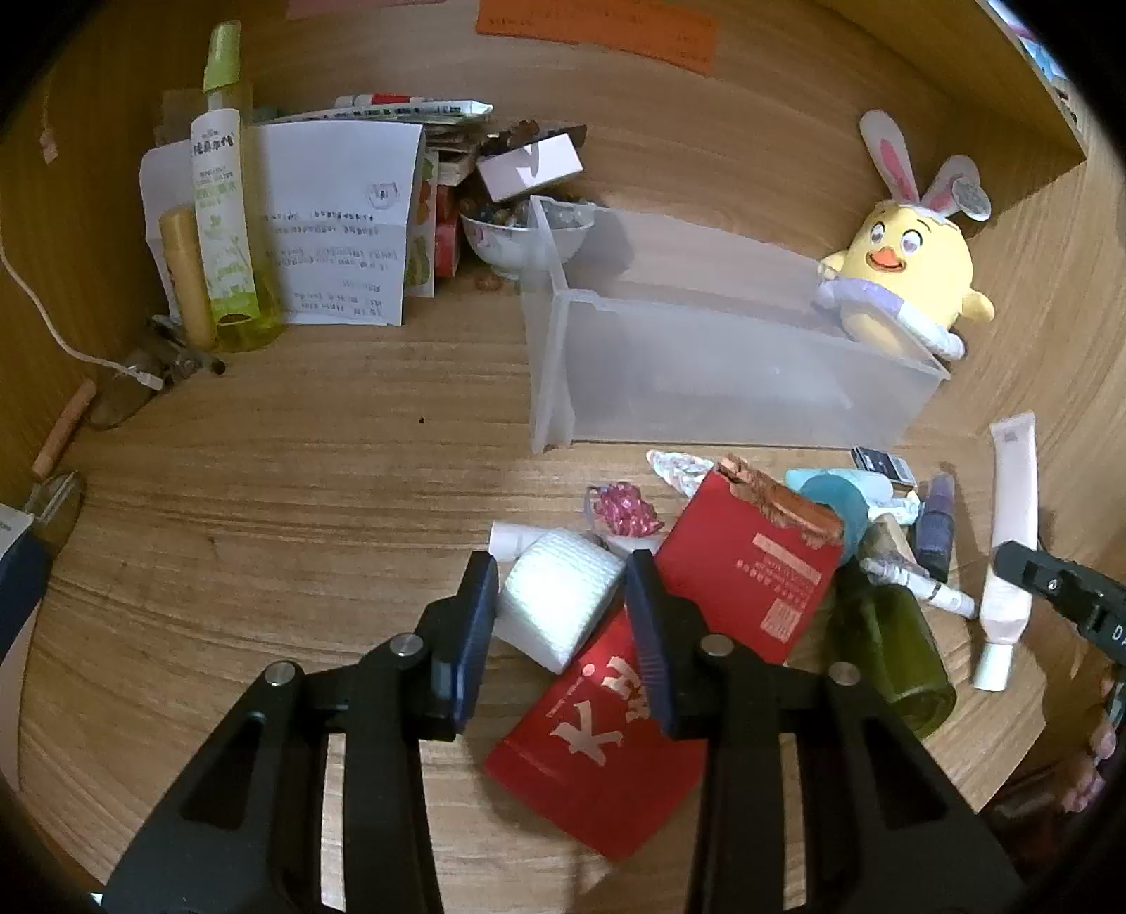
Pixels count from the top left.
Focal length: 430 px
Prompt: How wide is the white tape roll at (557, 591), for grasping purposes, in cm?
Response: 2.6 centimetres

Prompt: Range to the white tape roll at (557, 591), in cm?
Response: 10.8 centimetres

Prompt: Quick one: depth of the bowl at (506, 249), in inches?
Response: 11.3 inches

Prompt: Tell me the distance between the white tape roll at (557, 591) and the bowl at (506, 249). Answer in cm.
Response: 26.0 centimetres

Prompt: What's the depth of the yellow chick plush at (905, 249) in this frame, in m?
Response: 0.278 metres

